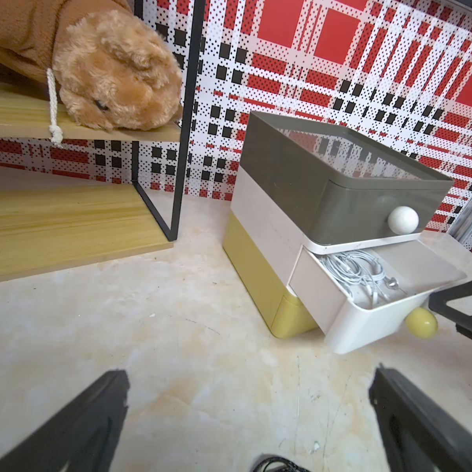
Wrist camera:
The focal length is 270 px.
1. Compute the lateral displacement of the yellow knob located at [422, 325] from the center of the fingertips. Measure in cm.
That's 17.1 cm right.
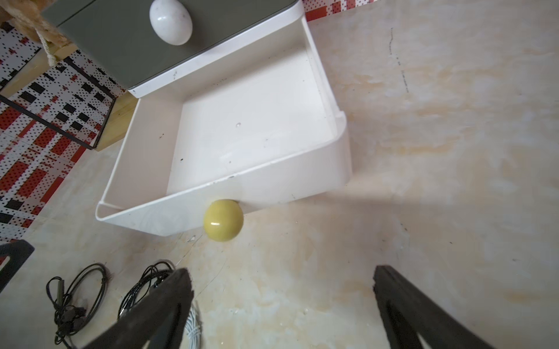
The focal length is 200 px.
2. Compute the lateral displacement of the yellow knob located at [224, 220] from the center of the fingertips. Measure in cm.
That's 4.1 cm left.
